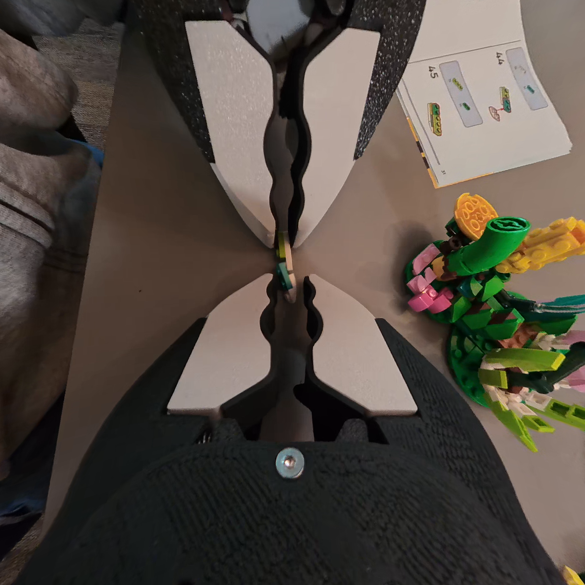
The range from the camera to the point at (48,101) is 154 millimetres.
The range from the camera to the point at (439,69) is 188 millimetres.
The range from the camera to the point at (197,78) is 84 millimetres.
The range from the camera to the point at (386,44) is 86 millimetres.
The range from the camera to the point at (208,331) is 89 millimetres.
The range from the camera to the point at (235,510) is 44 millimetres.
